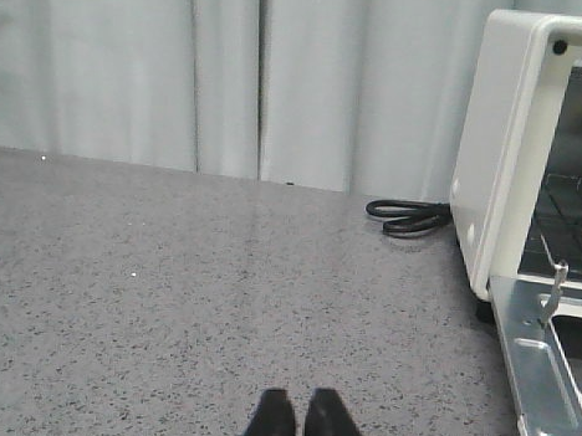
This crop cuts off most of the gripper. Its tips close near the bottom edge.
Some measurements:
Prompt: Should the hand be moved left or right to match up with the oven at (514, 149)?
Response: Easy: right.

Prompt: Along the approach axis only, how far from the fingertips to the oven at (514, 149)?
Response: 26.7 cm ahead.

